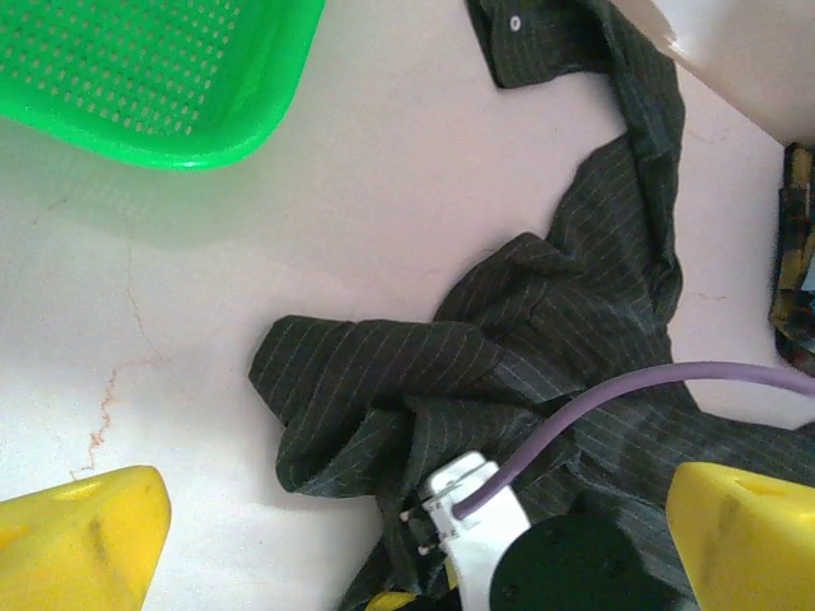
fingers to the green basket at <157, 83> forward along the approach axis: 27.2 centimetres
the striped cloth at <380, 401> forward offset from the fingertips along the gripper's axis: 18.8 centimetres
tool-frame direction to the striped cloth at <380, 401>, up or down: down
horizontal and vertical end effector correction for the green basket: left 16.2 centimetres, then up 6.2 centimetres
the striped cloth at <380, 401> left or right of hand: left
